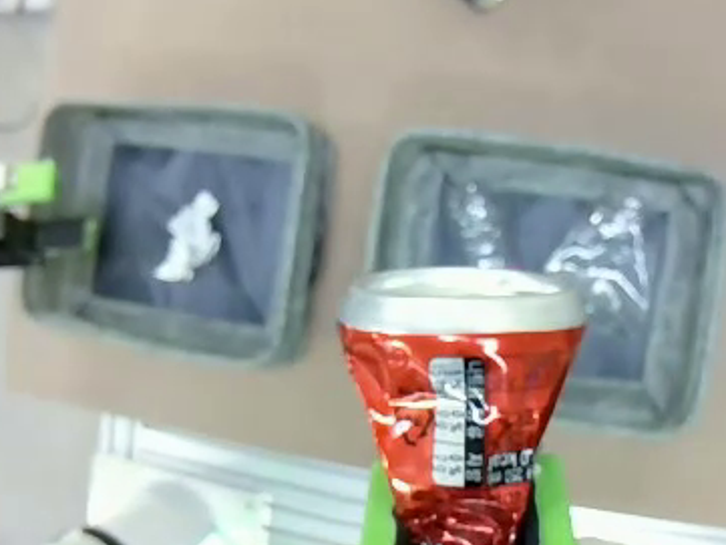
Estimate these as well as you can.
Prompt: How far away from the viewer does the spot at pixel x=330, y=523 sit, in mm?
Response: 828 millimeters

Prompt: Say the depth of the spot at pixel x=240, y=292. (Unit: mm)
Response: 705 millimeters

Prompt: Please identify which of the spot at pixel x=19, y=65 and the spot at pixel x=517, y=385 is nearest the camera.
Response: the spot at pixel x=517, y=385

Prompt: What distance is the spot at pixel x=159, y=531 from the camera at, in mm?
Response: 771 millimeters

Prompt: Can you tell how far the spot at pixel x=586, y=268 is from the camera, in mm?
Response: 625 millimeters

Prompt: distance from camera to the spot at pixel x=226, y=537, in mm?
Response: 849 millimeters

Prompt: Report the point-to-point distance between the spot at pixel x=226, y=537 and the spot at pixel x=240, y=292. (Unit: mm)
Response: 339 millimeters

